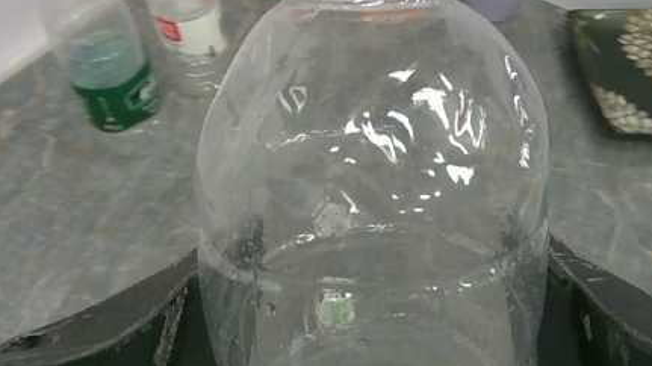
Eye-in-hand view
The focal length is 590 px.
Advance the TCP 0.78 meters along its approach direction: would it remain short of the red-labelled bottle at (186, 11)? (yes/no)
No

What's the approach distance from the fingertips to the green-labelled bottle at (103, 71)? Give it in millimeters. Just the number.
275

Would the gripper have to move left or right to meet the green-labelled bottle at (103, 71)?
left

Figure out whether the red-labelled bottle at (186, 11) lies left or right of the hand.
left

